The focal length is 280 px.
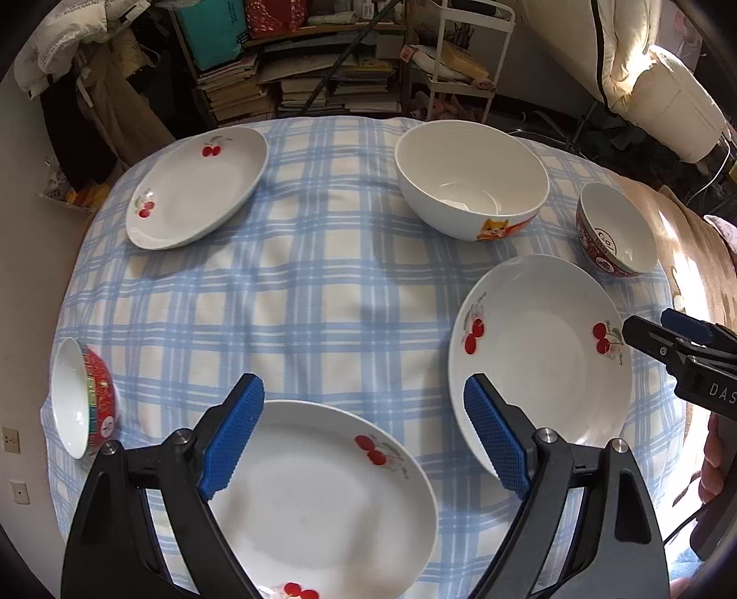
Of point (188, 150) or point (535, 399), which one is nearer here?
point (535, 399)

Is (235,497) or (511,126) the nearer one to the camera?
(235,497)

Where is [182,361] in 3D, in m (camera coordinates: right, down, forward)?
(-0.152, 0.052, 0.198)

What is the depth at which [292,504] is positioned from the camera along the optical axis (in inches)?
6.33

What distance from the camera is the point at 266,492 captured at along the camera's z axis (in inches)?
6.41

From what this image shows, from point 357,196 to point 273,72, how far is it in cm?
80.1

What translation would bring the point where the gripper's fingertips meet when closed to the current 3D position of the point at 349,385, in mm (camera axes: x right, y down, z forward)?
(-11, 26, 64)

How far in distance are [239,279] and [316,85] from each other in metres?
0.829

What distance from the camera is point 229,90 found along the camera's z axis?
64.4 cm

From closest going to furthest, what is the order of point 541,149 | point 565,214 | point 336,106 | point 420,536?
point 420,536
point 565,214
point 541,149
point 336,106

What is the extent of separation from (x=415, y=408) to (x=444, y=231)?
13.8cm

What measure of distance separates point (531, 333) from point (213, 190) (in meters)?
0.351

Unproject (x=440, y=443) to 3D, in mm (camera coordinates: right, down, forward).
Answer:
(55, 104, 182)

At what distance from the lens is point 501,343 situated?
203 millimetres

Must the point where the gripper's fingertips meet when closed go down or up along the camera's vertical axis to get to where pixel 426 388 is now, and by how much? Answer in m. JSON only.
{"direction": "down", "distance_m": 0.029}

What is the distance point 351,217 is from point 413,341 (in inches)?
4.62

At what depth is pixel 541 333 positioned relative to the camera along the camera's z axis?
207 mm

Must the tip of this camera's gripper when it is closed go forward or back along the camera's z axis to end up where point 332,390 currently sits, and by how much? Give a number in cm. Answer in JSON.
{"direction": "forward", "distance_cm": 6.2}

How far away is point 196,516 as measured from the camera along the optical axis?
0.137 ft

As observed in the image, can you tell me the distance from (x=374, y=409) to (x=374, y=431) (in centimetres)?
3.0

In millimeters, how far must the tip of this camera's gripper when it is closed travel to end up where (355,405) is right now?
72

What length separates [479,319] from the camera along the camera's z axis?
20.3 cm

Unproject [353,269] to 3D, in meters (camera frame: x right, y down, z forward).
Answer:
(-0.008, -0.023, 0.219)

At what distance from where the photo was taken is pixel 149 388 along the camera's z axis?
0.184 metres

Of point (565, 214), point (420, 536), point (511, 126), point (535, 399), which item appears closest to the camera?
point (420, 536)

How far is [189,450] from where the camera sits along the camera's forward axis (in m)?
0.062

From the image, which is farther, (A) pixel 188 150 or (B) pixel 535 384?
(A) pixel 188 150
